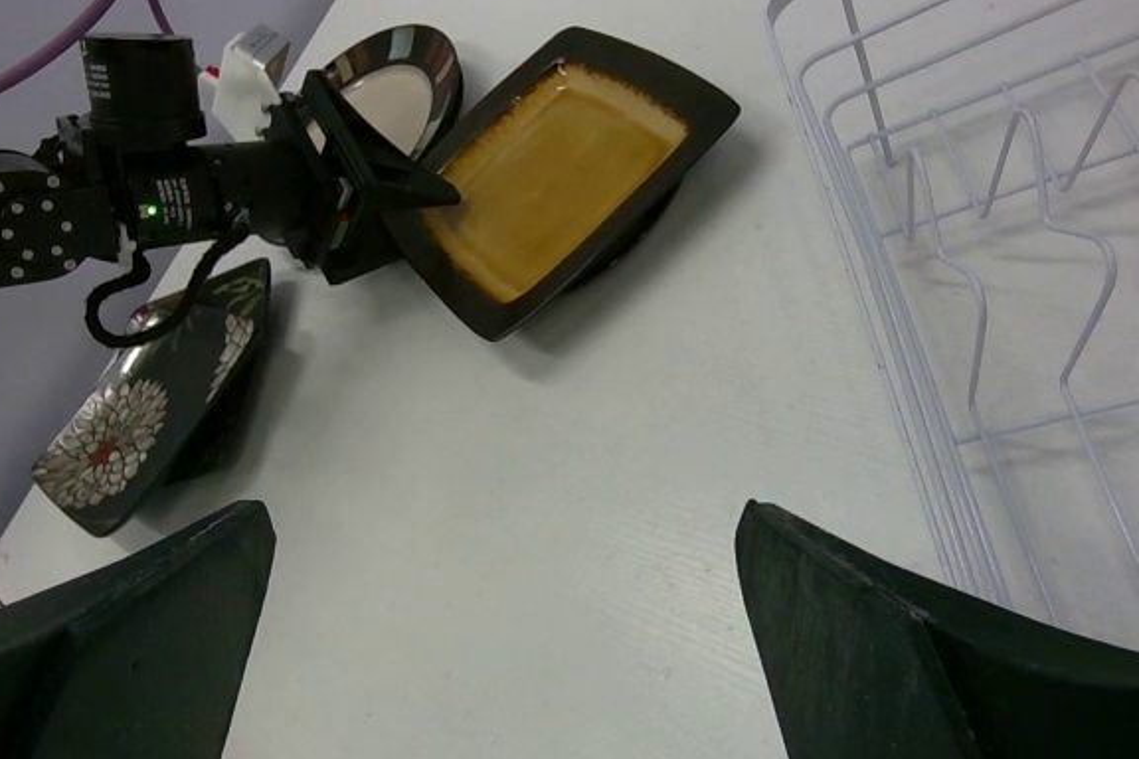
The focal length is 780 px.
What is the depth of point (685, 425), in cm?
39.6
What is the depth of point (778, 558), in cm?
12.4
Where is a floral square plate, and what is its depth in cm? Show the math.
Position in the image: (153, 400)
Opposite edges: (55, 504), (270, 288)
Apparent span = √((270 − 55)² + (504 − 288)²) = 305 px
True span ≈ 23.6 cm
Depth = focal length × true span ÷ apparent span = 780 × 23.6 ÷ 305 = 60.4 cm
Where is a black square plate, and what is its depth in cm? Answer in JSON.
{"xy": [706, 113], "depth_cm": 42.6}
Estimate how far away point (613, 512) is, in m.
0.396
